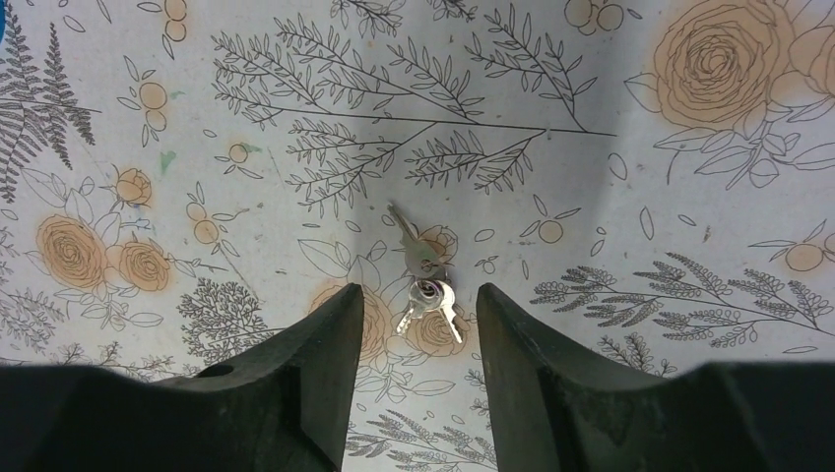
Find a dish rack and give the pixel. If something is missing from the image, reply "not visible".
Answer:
not visible
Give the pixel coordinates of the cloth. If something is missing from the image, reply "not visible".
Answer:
591,197
